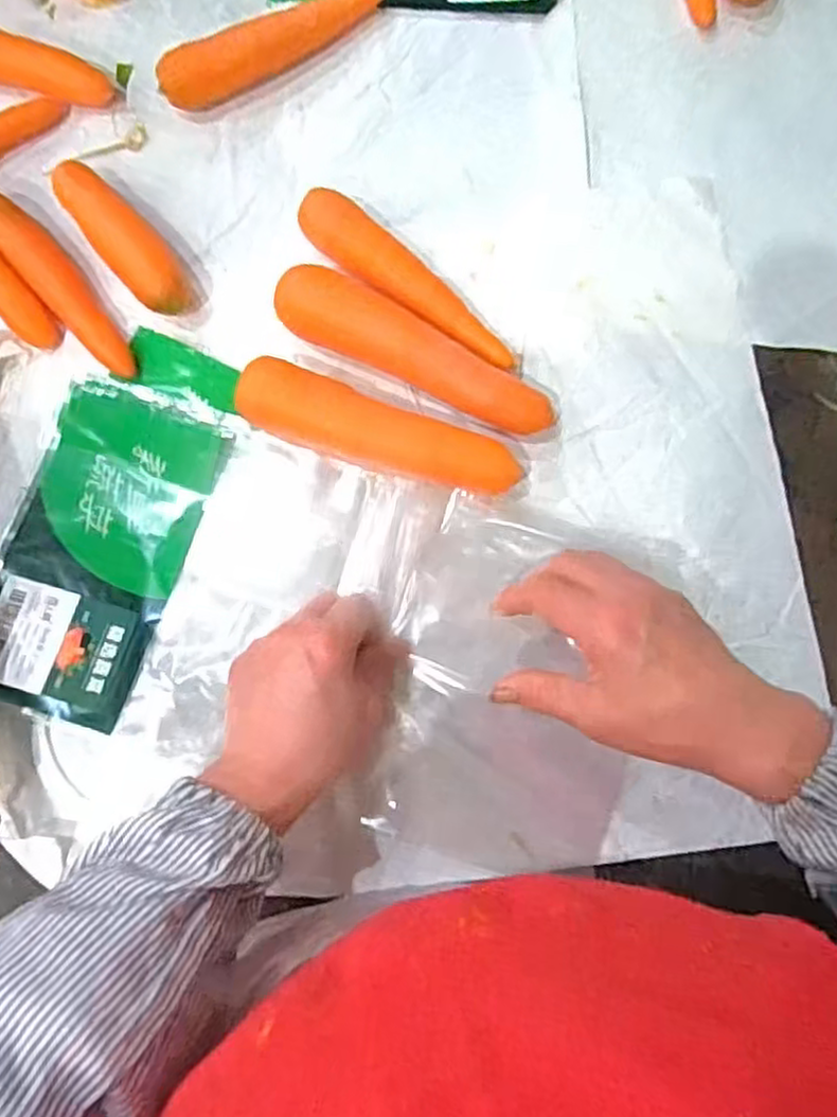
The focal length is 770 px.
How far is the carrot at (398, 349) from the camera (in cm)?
45.3
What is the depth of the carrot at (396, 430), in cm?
45.0
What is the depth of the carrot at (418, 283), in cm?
46.6
